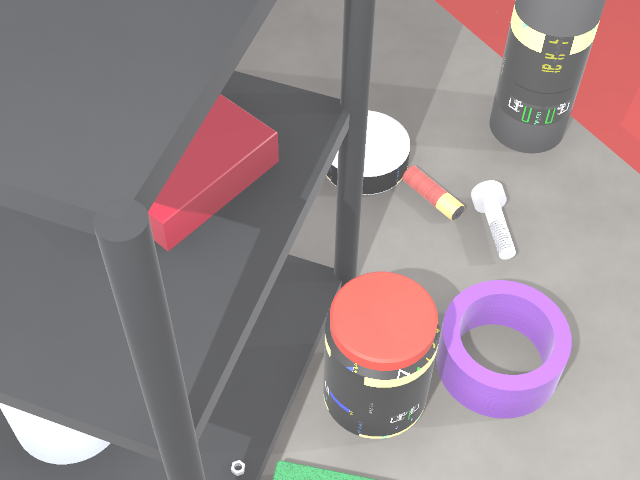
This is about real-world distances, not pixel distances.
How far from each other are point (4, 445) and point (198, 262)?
26.8 centimetres

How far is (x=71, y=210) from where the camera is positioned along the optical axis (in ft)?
1.17

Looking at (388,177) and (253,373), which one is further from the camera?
(388,177)

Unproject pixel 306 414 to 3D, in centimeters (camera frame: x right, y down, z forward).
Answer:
(-1.1, 14.2, 77.9)

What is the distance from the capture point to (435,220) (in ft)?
2.95

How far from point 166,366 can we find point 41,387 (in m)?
0.15

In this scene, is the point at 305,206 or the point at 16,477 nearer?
the point at 305,206

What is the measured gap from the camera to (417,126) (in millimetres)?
972

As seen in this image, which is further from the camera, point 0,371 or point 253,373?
point 253,373

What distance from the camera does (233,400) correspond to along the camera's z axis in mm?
768

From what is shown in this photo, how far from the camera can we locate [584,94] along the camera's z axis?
1923 mm

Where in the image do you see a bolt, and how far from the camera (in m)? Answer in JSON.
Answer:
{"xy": [492, 205], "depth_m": 0.882}

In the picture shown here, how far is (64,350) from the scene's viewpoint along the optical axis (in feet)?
1.82

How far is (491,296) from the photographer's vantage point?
0.80 meters

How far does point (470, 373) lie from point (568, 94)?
30.3 centimetres

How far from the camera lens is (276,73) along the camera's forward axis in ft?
3.33

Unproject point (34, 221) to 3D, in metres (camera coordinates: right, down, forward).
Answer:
(-0.182, -0.012, 0.612)

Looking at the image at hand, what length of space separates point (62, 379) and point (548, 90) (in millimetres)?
536
